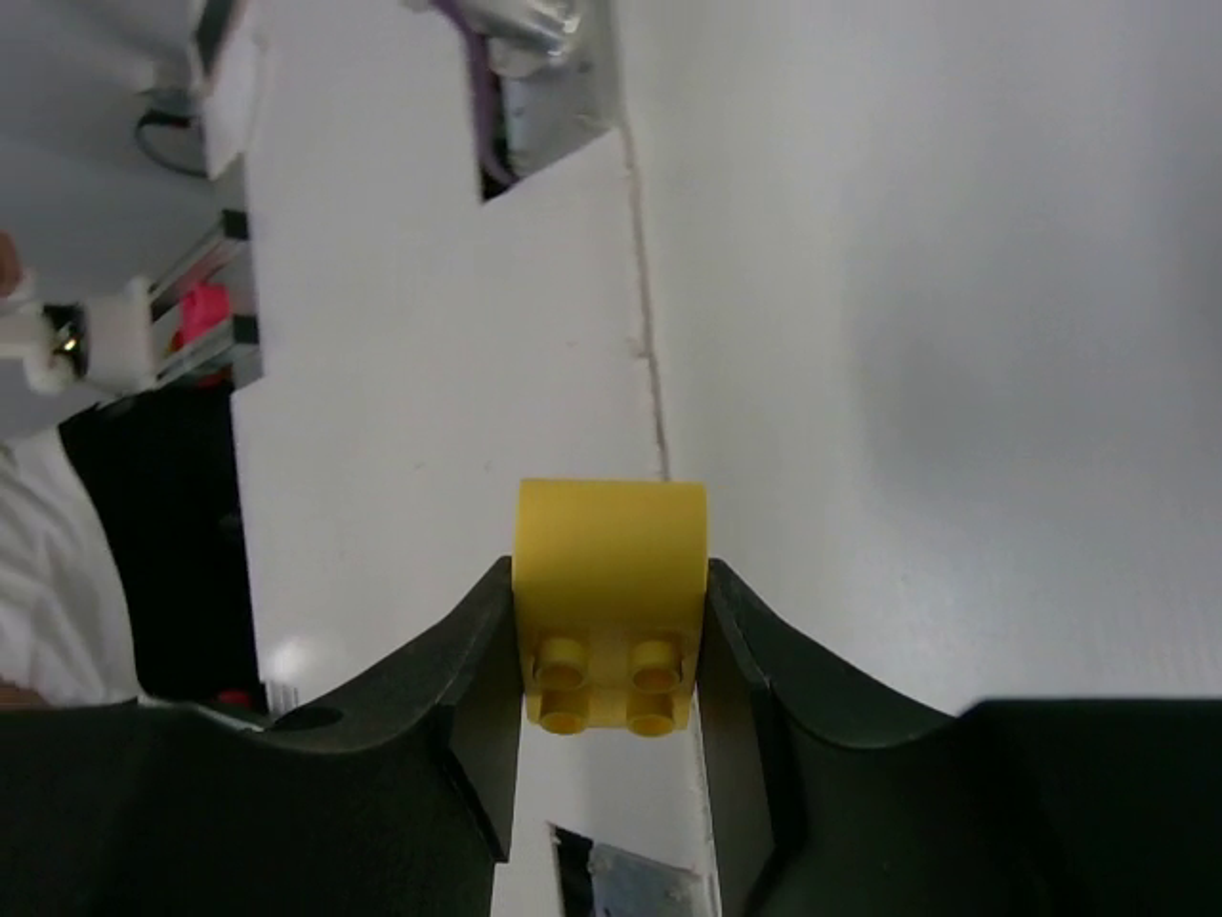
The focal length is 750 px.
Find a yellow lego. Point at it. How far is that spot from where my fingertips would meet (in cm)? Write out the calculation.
Where the fingertips would meet: at (610, 577), depth ≈ 14.9 cm
Yellow lego: at (608, 553), depth ≈ 12.0 cm
Forward = object depth - fingertip depth = 12.0 - 14.9 = -2.9 cm
Right of the fingertips ≈ 0.0 cm
Down from the fingertips ≈ -0.8 cm
Total distance = √(forward² + right² + down²) = √((-2.9)² + 0.0² + (-0.8)²) = 3.0 cm
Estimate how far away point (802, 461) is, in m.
0.347
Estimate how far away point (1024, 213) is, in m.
0.277
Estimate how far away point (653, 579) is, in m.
0.120
